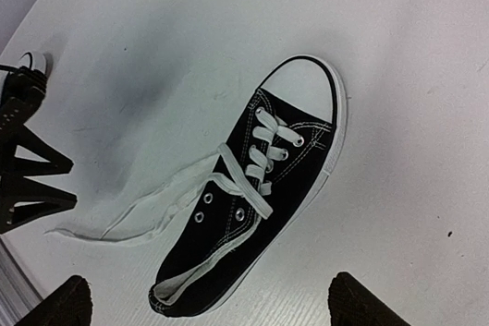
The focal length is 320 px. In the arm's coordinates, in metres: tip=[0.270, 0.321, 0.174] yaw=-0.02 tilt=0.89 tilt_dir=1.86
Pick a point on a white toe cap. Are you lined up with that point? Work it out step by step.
White toe cap: at (305, 76)
Where the gripper would land if lowered vertically: (287, 263)
Gap right in the picture ≈ 0.032 m
Gap up in the picture ≈ 0.149 m
Picture right, in the arm's axes = (cos(yaw), sin(yaw)) = (cos(-0.02), sin(-0.02)) = (1.000, -0.020)
Picture up, in the arm's axes = (-sin(yaw), cos(yaw)) = (0.020, 1.000)
Move = gap right * picture right + gap up * picture up = 0.032 * (1.000, -0.020) + 0.149 * (0.020, 1.000) = (0.035, 0.148) m
Goal = tip + move = (0.270, 0.321) + (0.035, 0.148) = (0.305, 0.469) m
Length of the move = sqrt(0.035^2 + 0.148^2) = 0.152 m
Lined up (within 0.02 m)? 0.152 >= 0.02, so no
